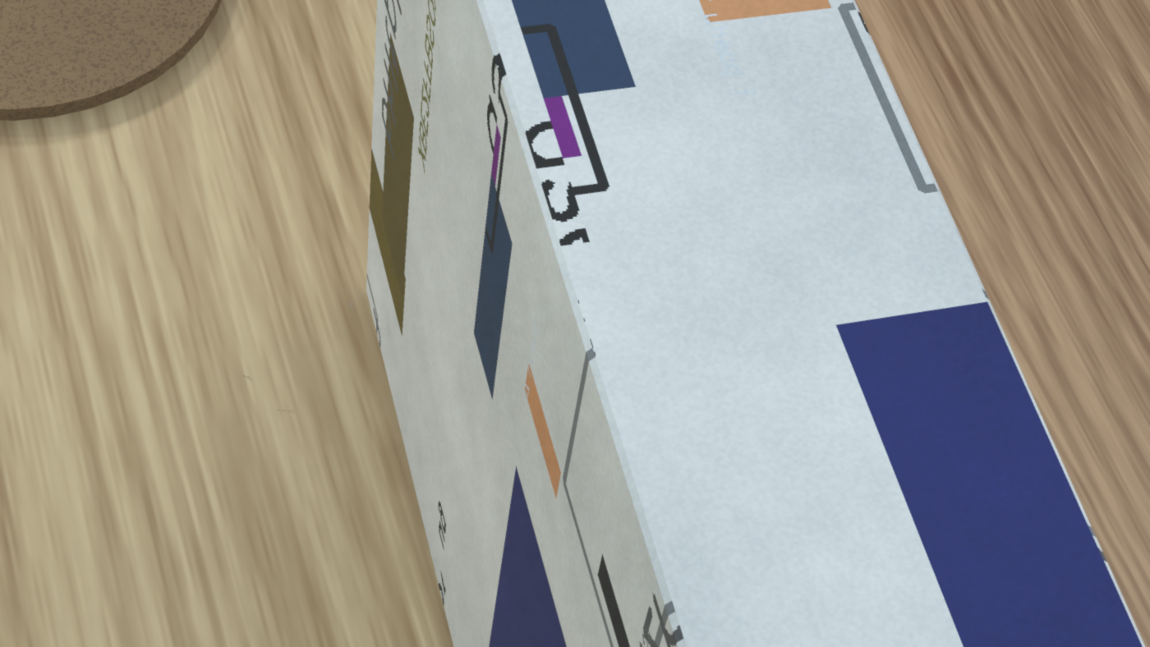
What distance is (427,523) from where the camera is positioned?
1.438 feet

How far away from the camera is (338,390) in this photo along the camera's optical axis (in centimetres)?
46.3

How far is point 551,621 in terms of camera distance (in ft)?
1.071

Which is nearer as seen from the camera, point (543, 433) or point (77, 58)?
point (543, 433)

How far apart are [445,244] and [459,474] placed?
0.047 metres

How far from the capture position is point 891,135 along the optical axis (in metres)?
0.305

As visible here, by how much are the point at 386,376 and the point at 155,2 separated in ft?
0.401

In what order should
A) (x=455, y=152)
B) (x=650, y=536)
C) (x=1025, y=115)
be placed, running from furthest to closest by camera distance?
(x=1025, y=115) > (x=455, y=152) > (x=650, y=536)

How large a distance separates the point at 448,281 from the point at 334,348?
102 millimetres

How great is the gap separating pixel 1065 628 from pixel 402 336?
7.99 inches

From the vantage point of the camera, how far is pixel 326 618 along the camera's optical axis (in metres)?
0.430

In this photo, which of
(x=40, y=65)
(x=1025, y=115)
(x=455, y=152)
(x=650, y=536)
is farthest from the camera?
(x=1025, y=115)

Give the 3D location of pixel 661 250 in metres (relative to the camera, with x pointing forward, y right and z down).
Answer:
(0.288, 0.012, -0.010)

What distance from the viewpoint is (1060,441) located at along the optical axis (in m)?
1.350

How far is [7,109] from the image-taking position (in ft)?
1.623

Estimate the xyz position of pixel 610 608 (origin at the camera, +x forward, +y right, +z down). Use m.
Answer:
(0.286, 0.005, 0.039)

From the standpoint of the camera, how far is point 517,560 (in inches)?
13.66

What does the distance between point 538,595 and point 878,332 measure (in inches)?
3.15

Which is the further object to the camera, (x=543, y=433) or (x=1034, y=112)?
(x=1034, y=112)

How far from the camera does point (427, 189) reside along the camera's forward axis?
379mm

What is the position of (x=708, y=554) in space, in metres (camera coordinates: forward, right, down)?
(0.261, 0.017, 0.029)

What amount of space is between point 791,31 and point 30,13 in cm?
25.9
